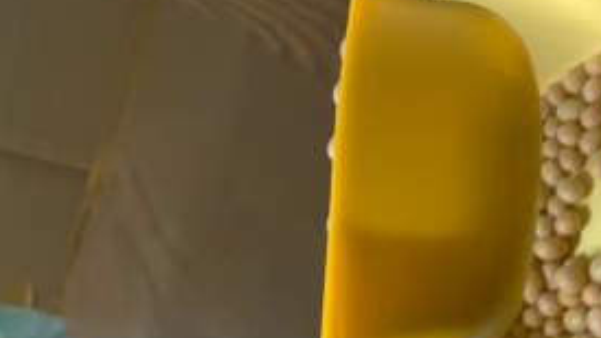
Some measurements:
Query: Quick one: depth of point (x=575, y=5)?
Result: ~17.5 centimetres
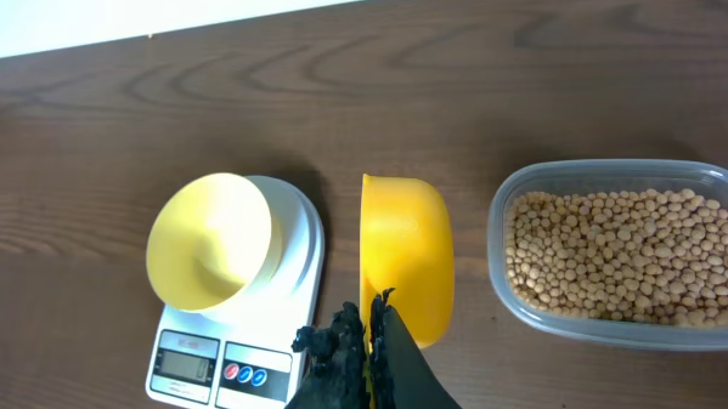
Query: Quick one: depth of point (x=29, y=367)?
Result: ~42.2 centimetres
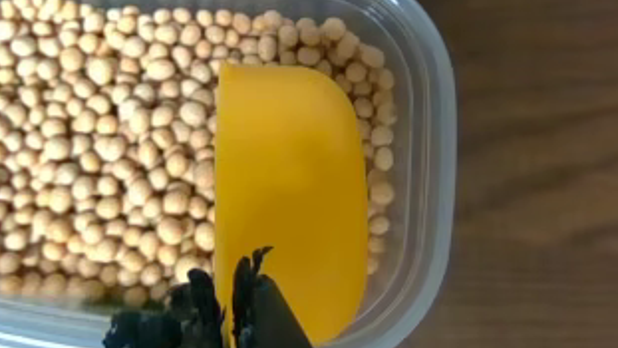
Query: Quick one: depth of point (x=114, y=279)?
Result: ~18.1 centimetres
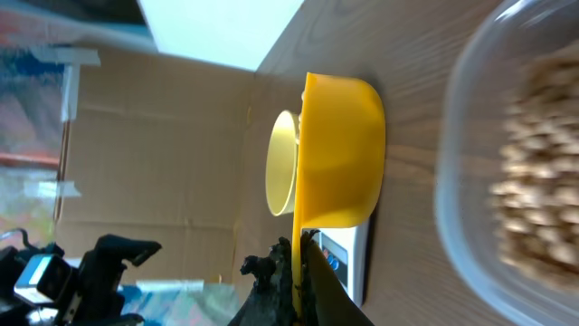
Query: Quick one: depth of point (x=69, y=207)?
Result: ~96.2 centimetres
